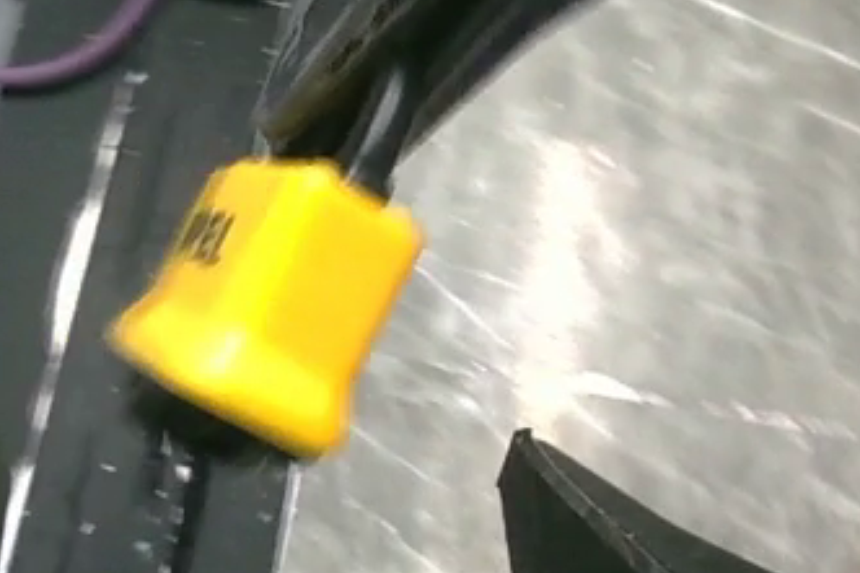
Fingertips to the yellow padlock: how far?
2.8 cm
